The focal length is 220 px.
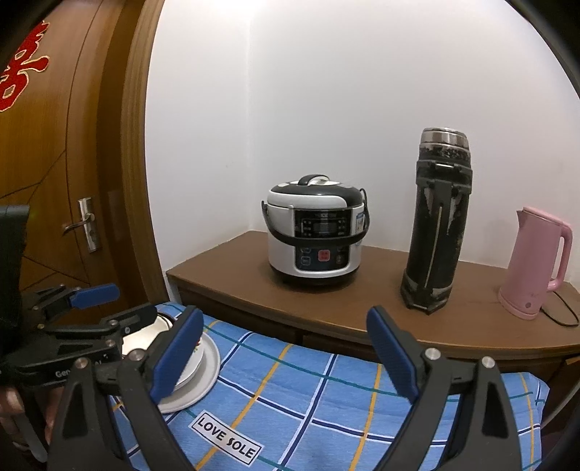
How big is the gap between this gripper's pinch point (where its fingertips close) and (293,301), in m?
0.29

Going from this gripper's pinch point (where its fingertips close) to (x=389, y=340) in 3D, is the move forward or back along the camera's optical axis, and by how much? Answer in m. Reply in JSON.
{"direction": "back", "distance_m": 0.047}

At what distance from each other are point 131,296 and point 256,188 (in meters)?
0.57

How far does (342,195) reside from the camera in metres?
0.38

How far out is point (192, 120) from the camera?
1.648 feet

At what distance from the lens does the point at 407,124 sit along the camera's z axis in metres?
0.49

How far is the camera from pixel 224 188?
681 mm

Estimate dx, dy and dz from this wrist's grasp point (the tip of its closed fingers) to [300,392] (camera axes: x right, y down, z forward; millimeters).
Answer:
(23, 168, 136)

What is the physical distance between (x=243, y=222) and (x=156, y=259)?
1.261 feet

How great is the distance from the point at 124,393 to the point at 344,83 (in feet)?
2.54

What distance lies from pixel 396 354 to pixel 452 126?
0.69 metres

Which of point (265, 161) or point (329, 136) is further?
point (265, 161)

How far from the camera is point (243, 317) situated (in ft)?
1.44

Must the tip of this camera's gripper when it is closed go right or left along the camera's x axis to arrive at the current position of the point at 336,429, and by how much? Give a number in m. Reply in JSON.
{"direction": "right", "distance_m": 0.066}

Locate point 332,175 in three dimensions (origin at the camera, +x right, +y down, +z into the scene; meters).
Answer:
(0.154, -0.226, 0.654)

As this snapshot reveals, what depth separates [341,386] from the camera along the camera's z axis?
0.881 feet

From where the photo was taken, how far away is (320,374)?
295mm

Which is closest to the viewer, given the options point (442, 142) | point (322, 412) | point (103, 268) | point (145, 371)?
point (145, 371)

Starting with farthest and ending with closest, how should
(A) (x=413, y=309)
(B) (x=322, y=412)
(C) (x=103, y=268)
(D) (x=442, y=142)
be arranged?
(C) (x=103, y=268) → (A) (x=413, y=309) → (D) (x=442, y=142) → (B) (x=322, y=412)

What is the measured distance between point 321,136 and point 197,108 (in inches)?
15.14

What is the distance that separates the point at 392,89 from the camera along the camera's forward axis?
1.551ft

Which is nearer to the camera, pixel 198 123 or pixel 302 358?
pixel 302 358

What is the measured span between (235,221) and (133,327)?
65.2cm

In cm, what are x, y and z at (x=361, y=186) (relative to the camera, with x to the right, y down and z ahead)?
(23.8, -18.7, 62.5)

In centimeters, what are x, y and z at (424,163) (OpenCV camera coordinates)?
(23.8, -14.2, 29.9)

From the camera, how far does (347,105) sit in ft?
1.81

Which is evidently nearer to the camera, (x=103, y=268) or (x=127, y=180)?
(x=127, y=180)
